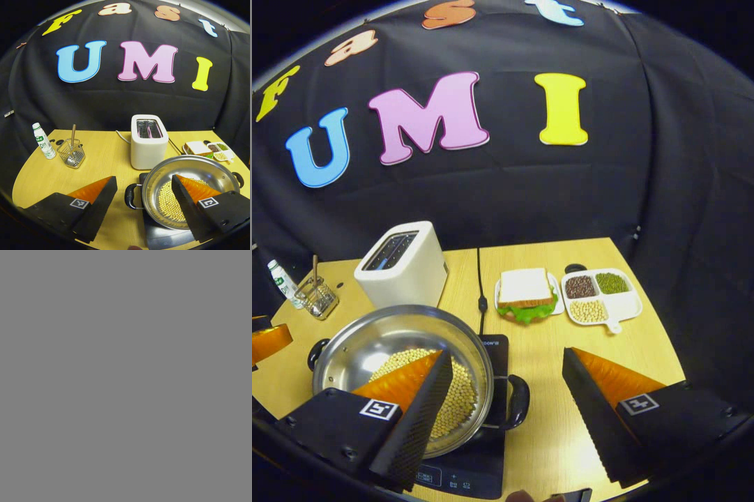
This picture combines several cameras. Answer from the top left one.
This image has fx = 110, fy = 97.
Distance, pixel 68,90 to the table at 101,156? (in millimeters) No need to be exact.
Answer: 511 mm.
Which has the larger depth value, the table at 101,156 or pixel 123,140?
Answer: Pixel 123,140.
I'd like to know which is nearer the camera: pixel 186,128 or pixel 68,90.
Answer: Pixel 68,90.
